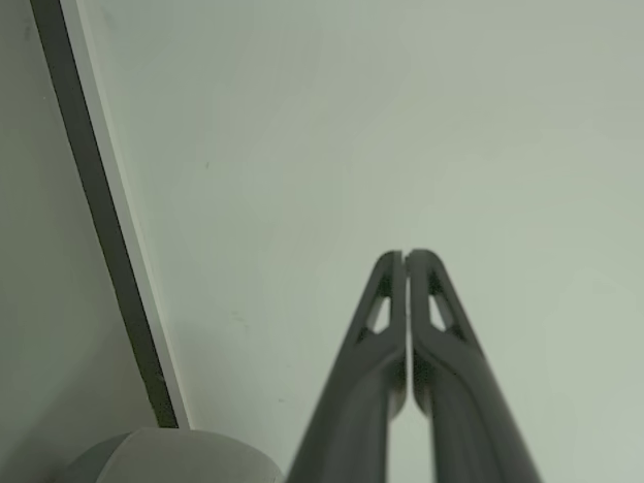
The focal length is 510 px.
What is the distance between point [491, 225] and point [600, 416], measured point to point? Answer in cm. approx. 45.9 cm
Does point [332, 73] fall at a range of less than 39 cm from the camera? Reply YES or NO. NO
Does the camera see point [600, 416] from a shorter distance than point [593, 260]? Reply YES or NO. NO
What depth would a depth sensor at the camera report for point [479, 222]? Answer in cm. approx. 73.6 cm
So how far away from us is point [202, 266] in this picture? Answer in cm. approx. 85.1 cm
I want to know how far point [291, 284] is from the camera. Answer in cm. approx. 84.3 cm
